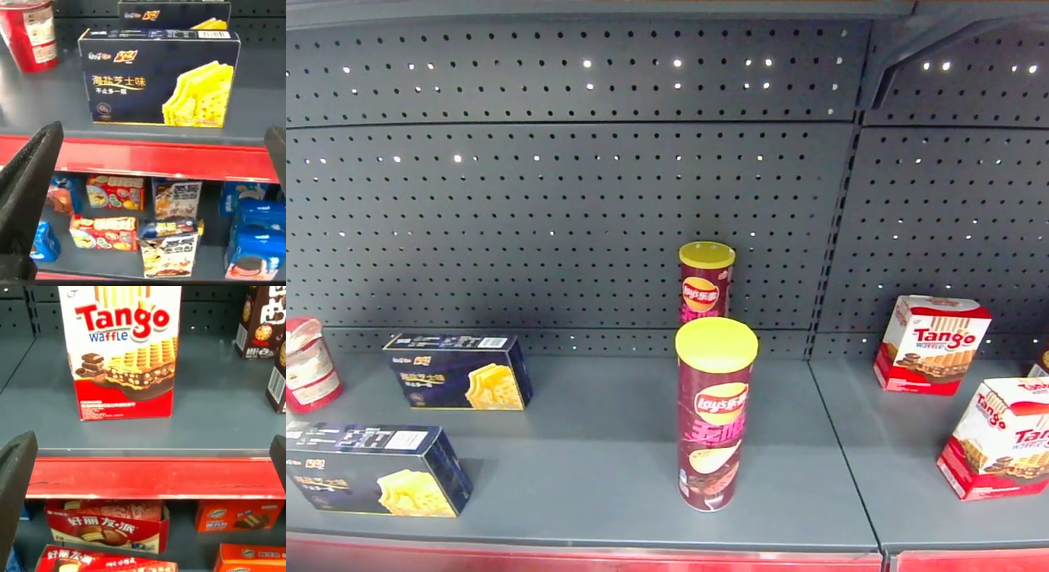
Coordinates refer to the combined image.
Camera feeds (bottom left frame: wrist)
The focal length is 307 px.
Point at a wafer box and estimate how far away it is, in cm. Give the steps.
Location: (121, 348)
Endpoints: (67, 352), (177, 352)
Size in the image = 177 − 67 = 110 px
Real size ≈ 10.5 cm
Depth = focal length × real size / size in the image = 307 × 10.5 / 110 = 29.3 cm
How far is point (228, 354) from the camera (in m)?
0.450
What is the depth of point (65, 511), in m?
0.612
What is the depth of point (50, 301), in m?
0.462
